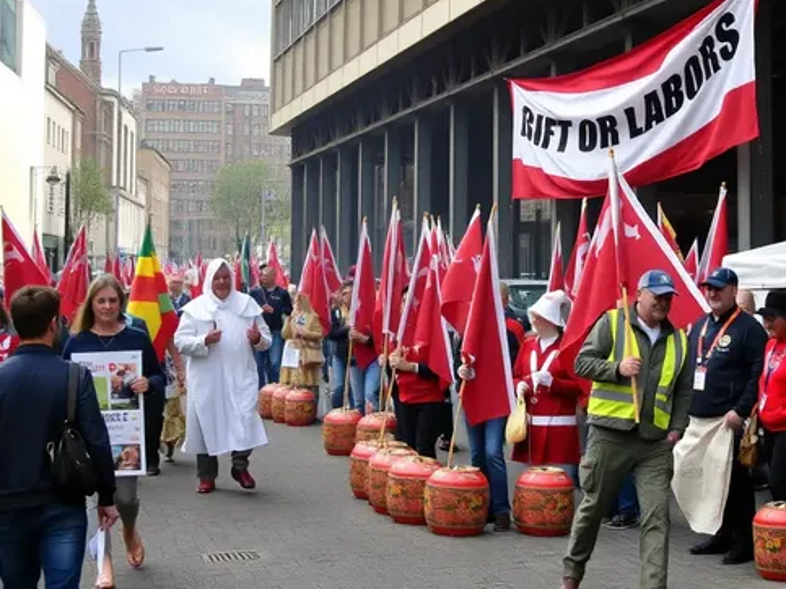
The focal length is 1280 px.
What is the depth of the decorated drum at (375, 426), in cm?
1218.0
